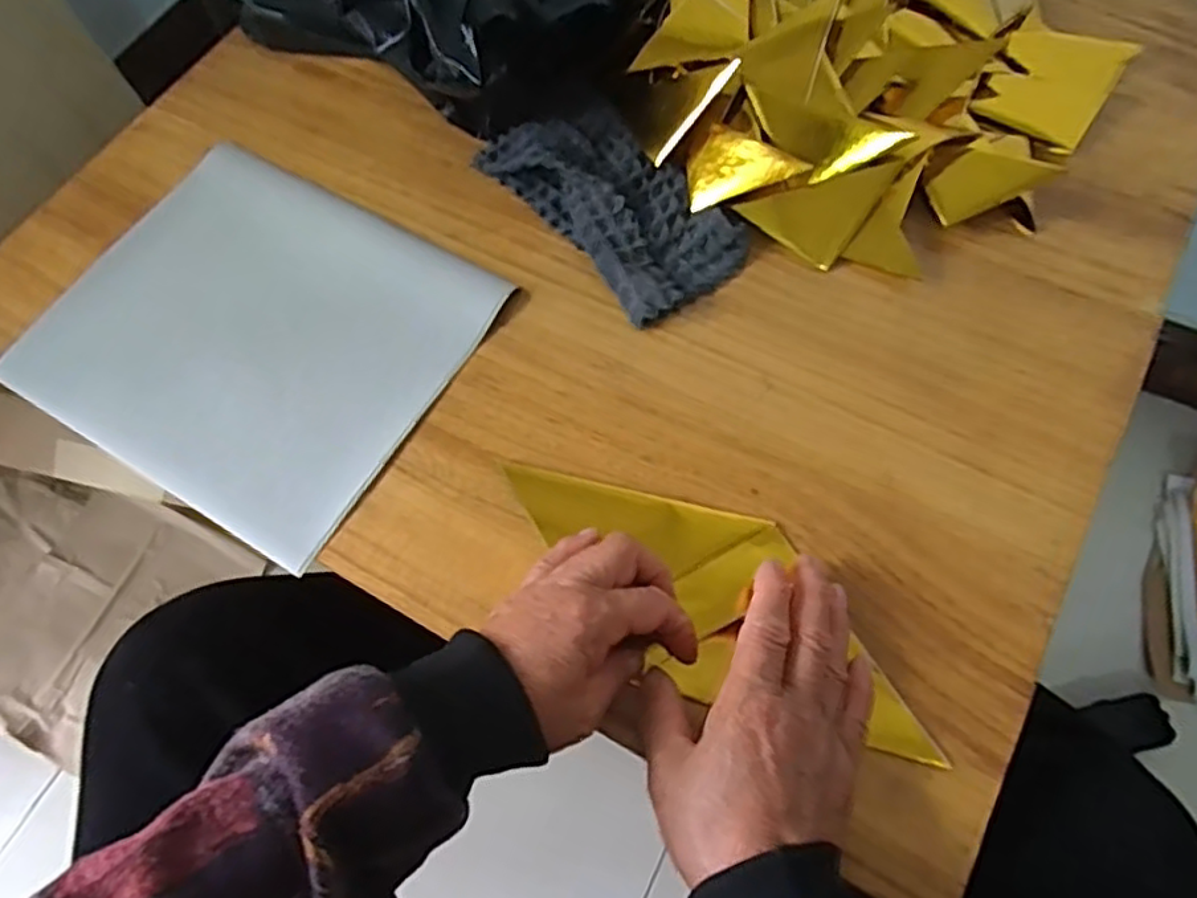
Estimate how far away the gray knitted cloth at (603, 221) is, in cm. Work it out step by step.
Edges: (534, 120), (707, 295)
True span ~ 15.8 cm
Span in pixels = sqrt((707 - 534)**2 + (295 - 120)**2) = 246 px
Focal length ~ 780 px
Distance from the camera = focal length * true span / span in pixels = 780 * 15.8 / 246 = 50.1 cm
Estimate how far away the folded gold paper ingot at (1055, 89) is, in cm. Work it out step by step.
Edges: (973, 109), (1138, 46)
True span ~ 12.0 cm
Span in pixels = sqrt((1138 - 973)**2 + (109 - 46)**2) = 177 px
Distance from the camera = focal length * true span / span in pixels = 780 * 12.0 / 177 = 52.9 cm
